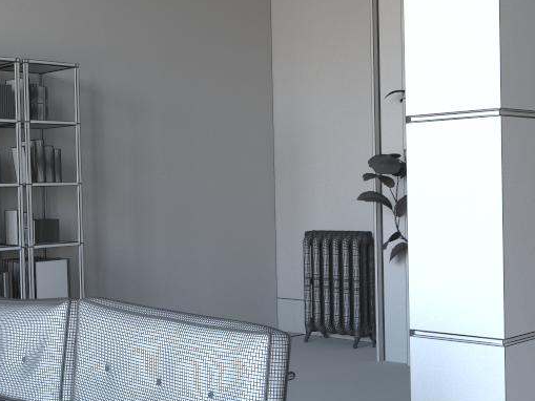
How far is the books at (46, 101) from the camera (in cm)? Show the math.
Edges: (46, 87), (46, 120)
Real span ~ 23.3 cm
Apparent span = 120 - 87 = 33 px
Focal length ~ 930 px
Depth = focal length * real span / apparent span = 930 * 23.3 / 33 = 656.6 cm
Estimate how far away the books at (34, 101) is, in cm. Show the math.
Edges: (33, 83), (33, 120)
Real span ~ 25.7 cm
Apparent span = 120 - 83 = 37 px
Depth = focal length * real span / apparent span = 930 * 25.7 / 37 = 646.0 cm
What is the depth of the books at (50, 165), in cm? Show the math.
Edges: (48, 144), (50, 182)
Real span ~ 26.5 cm
Apparent span = sqrt((50 - 48)**2 + (182 - 144)**2) = 38 px
Depth = focal length * real span / apparent span = 930 * 26.5 / 38 = 648.6 cm
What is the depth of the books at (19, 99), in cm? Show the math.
Edges: (21, 79), (21, 120)
Real span ~ 28.8 cm
Apparent span = 120 - 79 = 41 px
Depth = focal length * real span / apparent span = 930 * 28.8 / 41 = 653.3 cm
